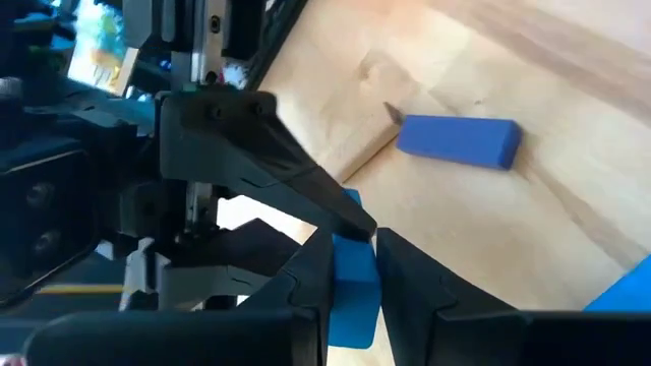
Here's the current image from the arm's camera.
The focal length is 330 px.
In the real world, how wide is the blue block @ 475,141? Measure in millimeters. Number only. 25
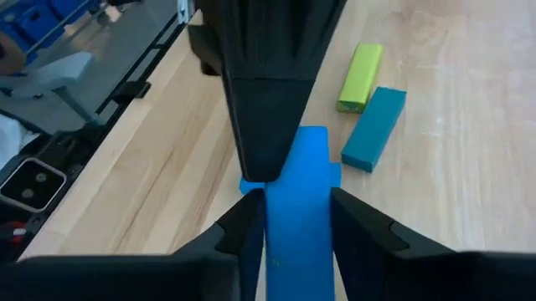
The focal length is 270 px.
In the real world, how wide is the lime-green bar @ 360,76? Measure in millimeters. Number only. 24
